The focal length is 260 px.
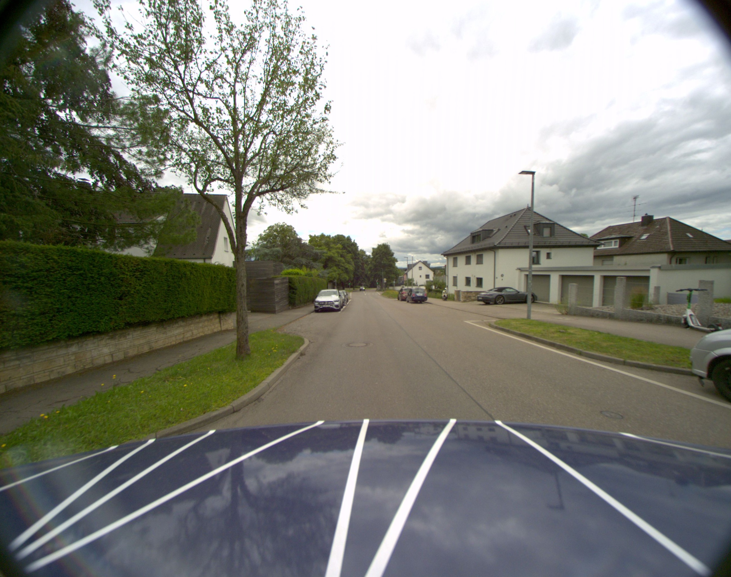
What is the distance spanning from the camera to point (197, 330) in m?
8.64

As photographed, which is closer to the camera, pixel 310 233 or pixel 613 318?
pixel 613 318

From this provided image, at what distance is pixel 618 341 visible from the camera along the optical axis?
7212 mm

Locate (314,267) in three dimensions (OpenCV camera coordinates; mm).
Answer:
(-9136, -4082, 44668)

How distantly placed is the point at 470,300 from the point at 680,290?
12754 mm

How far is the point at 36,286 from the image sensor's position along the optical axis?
4088 millimetres

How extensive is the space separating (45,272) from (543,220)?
36.1m

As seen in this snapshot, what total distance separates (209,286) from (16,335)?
15.9ft

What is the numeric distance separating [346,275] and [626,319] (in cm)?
6075

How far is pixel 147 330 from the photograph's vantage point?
21.6 feet

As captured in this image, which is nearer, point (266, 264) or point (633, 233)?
point (266, 264)

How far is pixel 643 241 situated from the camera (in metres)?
30.3

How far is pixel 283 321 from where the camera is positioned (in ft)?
44.1

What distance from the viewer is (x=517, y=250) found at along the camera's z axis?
26572mm

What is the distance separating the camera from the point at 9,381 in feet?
13.2

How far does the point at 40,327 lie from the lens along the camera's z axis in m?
4.20

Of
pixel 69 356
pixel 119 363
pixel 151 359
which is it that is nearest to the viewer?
pixel 69 356

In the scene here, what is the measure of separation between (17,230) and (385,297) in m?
41.2

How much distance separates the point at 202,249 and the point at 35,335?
65.6ft

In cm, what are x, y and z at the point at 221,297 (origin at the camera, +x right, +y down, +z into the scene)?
(-528, 23, 933)

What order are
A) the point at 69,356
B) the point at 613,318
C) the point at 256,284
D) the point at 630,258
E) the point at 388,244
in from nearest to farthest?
the point at 69,356 → the point at 613,318 → the point at 256,284 → the point at 630,258 → the point at 388,244

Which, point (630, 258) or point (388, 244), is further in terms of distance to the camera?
point (388, 244)

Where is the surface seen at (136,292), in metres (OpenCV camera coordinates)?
(-5.28, 0.03, 5.88)
